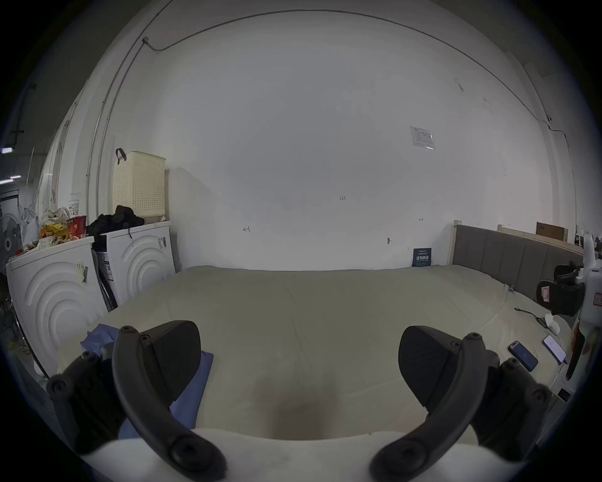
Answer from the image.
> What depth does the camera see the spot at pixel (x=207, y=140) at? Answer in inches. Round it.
42 inches
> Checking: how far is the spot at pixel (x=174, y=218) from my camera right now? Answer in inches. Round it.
46 inches
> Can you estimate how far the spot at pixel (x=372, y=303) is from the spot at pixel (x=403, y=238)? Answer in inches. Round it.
27 inches
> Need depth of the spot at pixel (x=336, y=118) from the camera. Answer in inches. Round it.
40 inches
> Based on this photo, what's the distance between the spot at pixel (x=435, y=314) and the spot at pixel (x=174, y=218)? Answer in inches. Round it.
68 inches
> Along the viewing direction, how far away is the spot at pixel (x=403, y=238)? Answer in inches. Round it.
44 inches
